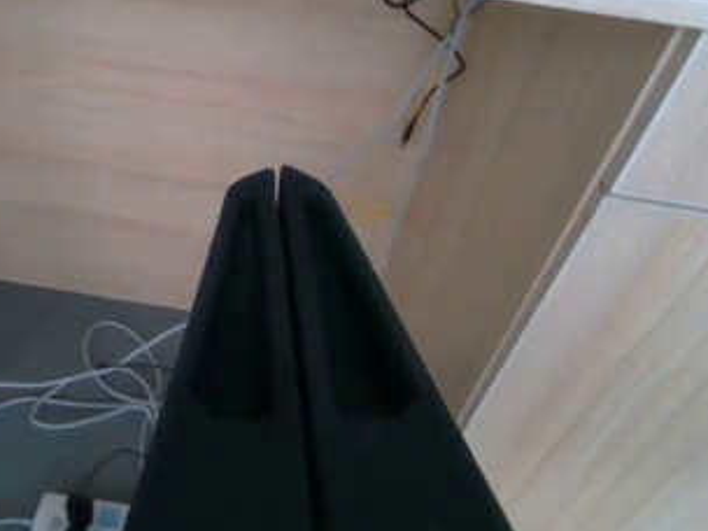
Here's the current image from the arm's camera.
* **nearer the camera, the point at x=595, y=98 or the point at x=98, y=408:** the point at x=595, y=98
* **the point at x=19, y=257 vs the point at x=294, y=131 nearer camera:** the point at x=294, y=131
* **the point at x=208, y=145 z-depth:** 110.4 cm
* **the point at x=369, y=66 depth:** 101.3 cm
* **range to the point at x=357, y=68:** 101.6 cm
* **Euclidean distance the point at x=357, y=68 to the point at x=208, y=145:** 24.7 cm
